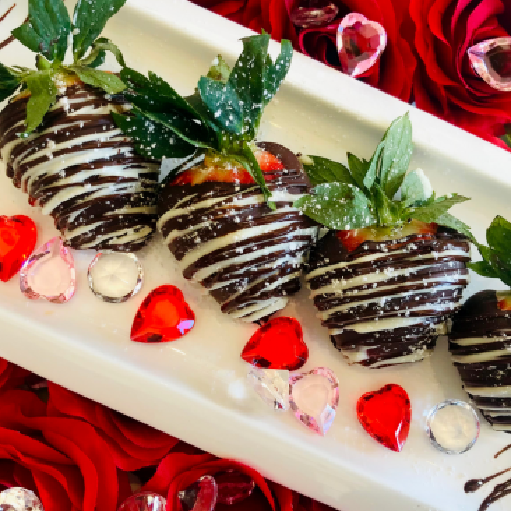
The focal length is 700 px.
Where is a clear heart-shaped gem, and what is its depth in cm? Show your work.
Position in the image: (49, 274)
Opposite edges: (36, 299), (62, 240)
Apparent size = √((62 - 36)² + (299 - 240)²) = 64 px
Physical size ≈ 1.8 cm
Distance from the camera = focal length · physical size / apparent size = 700 · 1.8 / 64 = 19.7 cm
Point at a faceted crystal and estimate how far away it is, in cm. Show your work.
Position in the image: (386, 415)
Opposite edges: (377, 390), (398, 451)
Apparent size = √((398 - 377)² + (451 - 390)²) = 65 px
Physical size ≈ 1.8 cm
Distance from the camera = focal length · physical size / apparent size = 700 · 1.8 / 65 = 19.4 cm
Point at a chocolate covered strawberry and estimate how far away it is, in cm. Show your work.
Position in the image: (228, 182)
Opposite edges: (203, 78), (261, 319)
Apparent size = √((261 - 203)² + (319 - 78)²) = 248 px
Physical size ≈ 6.2 cm
Distance from the camera = focal length · physical size / apparent size = 700 · 6.2 / 248 = 17.5 cm
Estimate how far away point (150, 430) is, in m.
0.189
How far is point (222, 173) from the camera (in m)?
0.175
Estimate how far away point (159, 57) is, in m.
0.206
